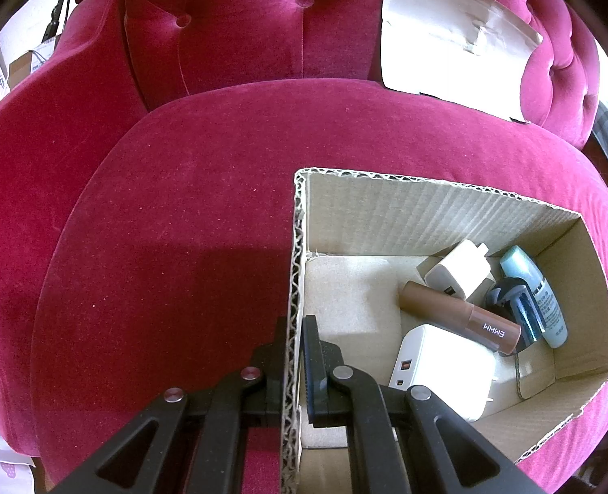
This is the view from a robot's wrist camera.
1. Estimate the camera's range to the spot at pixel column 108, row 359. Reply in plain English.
The spot at pixel column 108, row 359 sits about 6.3 inches away.
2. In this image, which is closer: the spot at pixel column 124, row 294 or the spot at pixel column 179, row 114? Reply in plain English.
It looks like the spot at pixel column 124, row 294 is nearer.
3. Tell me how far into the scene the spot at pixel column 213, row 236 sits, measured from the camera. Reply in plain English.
Around 8.3 inches.
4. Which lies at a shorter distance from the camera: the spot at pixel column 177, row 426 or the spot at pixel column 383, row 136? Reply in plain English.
The closer one is the spot at pixel column 177, row 426.
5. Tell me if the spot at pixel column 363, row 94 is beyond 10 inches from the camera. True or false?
true
